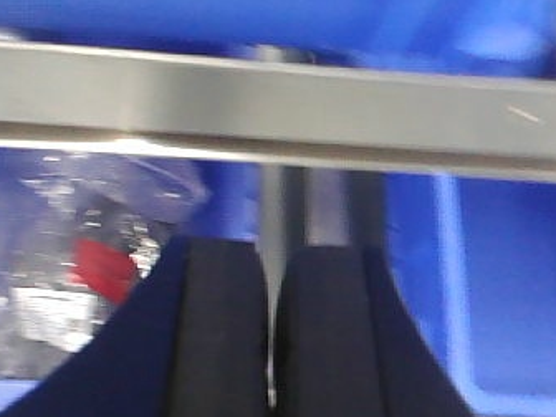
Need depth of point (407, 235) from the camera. Estimated at 83.1 cm.
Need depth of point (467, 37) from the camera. Estimated at 31.4 cm.
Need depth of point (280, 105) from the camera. Estimated at 34.9 cm.
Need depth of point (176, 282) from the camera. Estimated at 10.7 cm.
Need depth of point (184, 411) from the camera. Estimated at 8.7 cm.
